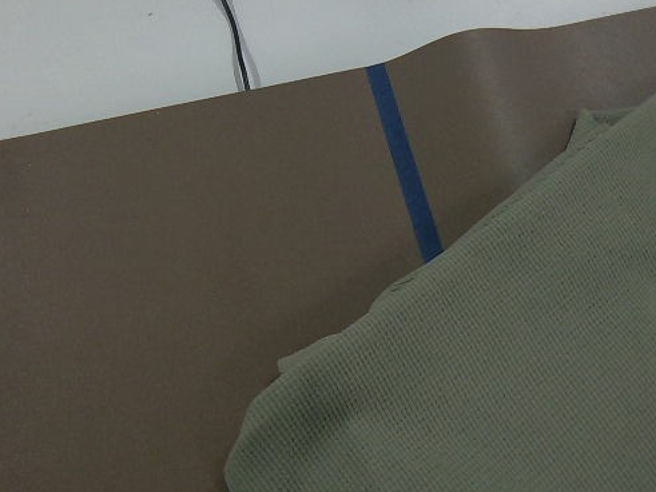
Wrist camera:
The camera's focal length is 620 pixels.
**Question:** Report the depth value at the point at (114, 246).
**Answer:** ~29.6 cm

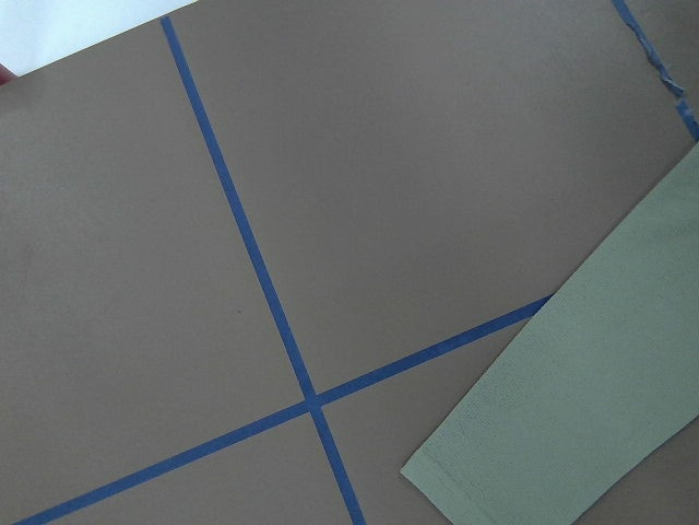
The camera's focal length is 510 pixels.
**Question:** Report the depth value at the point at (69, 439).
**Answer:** ~43.9 cm

